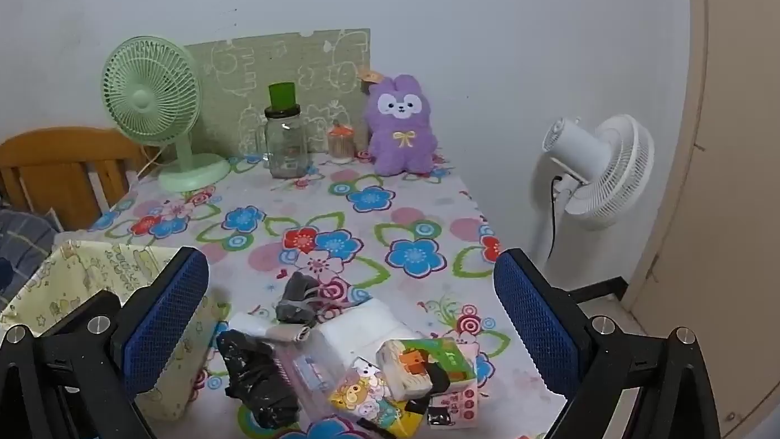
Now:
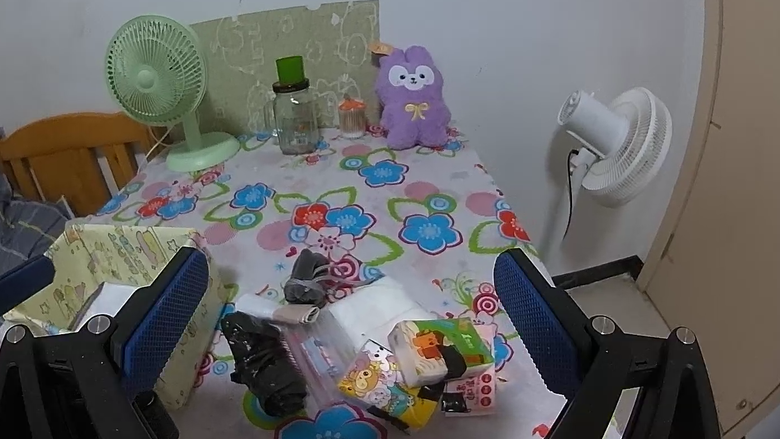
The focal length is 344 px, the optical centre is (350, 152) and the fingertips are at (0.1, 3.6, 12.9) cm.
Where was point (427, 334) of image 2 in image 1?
[413, 352]
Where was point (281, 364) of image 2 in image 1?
[274, 380]
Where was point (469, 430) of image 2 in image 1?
out of view
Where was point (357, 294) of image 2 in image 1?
[345, 315]
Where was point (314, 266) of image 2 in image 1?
[305, 288]
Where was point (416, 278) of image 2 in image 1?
[402, 300]
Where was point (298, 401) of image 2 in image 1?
[290, 415]
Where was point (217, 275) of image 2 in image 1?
[211, 295]
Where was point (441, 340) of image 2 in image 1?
[426, 358]
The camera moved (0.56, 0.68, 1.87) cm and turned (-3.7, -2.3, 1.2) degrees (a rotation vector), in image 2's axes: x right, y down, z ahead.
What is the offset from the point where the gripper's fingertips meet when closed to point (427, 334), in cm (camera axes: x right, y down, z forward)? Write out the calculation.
Same point in image 1: (413, 352)
Lens distortion: too large to triangulate
Estimated depth ≈ 23.2 cm
Right of the camera ≈ 5.9 cm
Down from the camera ≈ 13.9 cm
Offset = (right, down, depth) - fingertips = (5.9, 13.9, 23.2) - (0.1, 3.6, 12.9) = (5.8, 10.3, 10.3) cm
Between the fingers? no
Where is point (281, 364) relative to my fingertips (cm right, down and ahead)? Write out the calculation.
Same point in image 1: (274, 380)
Lens distortion: too large to triangulate
Estimated depth ≈ 24.1 cm
Right of the camera ≈ -5.7 cm
Down from the camera ≈ 17.5 cm
Offset = (right, down, depth) - fingertips = (-5.7, 17.5, 24.1) - (0.1, 3.6, 12.9) = (-5.8, 13.9, 11.2) cm
Between the fingers? no
